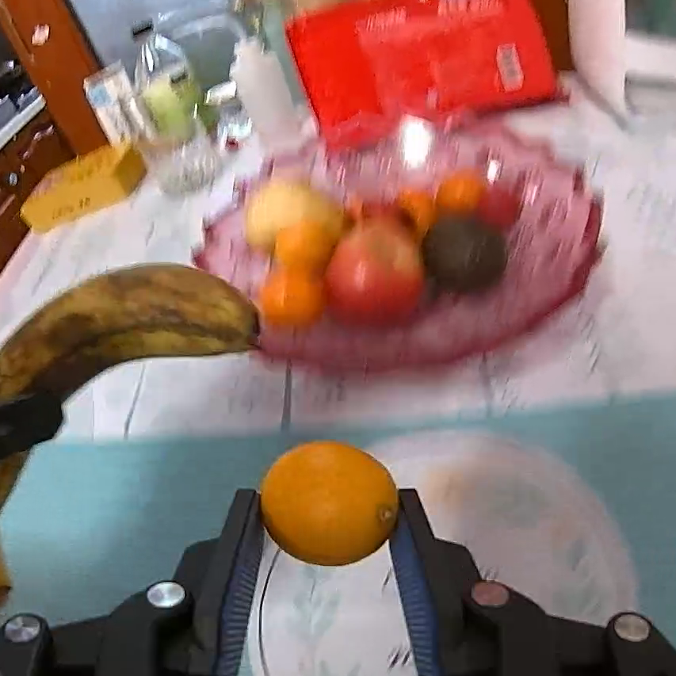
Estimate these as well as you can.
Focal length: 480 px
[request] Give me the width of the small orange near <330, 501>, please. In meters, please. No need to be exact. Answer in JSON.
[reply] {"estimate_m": 0.03}
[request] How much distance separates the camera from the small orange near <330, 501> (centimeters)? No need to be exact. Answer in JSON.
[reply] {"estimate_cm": 10}
